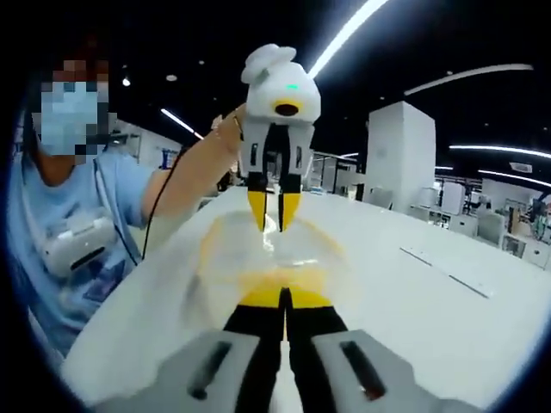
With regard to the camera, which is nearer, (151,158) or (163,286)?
(163,286)

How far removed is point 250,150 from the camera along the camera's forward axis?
0.198m

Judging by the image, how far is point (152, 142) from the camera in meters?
4.085

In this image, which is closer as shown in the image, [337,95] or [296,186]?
[296,186]

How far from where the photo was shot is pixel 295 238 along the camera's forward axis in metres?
0.441

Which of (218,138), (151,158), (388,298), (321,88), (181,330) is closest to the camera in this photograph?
(181,330)

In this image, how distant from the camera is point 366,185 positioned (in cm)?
348.6

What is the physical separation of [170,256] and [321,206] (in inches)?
35.39

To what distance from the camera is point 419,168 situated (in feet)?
8.274

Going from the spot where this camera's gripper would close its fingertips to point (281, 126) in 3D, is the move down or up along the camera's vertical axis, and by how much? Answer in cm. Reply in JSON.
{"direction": "up", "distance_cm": 15.6}

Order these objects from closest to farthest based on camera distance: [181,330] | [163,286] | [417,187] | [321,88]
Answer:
[181,330]
[163,286]
[417,187]
[321,88]

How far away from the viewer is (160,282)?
18.5 centimetres

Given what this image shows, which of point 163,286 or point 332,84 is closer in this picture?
point 163,286

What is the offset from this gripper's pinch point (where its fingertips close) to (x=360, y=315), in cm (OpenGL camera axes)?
(7.6, -7.1, -4.9)

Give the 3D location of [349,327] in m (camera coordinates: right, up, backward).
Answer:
(0.068, -0.128, -0.157)

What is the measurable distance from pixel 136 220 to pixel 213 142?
0.234m

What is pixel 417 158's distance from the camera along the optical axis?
2.482 metres

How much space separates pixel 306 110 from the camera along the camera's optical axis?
16.5cm

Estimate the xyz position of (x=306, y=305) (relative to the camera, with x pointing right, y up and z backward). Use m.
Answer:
(0.011, -0.051, -0.085)

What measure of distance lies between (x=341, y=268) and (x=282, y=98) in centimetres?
27.7

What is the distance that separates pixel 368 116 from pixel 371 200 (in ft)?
9.030

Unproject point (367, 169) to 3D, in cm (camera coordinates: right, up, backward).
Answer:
(169.0, 84.2, -348.4)

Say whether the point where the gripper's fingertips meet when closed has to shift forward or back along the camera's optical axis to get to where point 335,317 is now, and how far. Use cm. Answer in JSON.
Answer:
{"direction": "back", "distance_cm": 5.4}

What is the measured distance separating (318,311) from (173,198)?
328 millimetres

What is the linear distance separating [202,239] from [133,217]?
6.53 inches

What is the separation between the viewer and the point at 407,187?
251.4 cm

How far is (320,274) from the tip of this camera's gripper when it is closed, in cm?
16.4
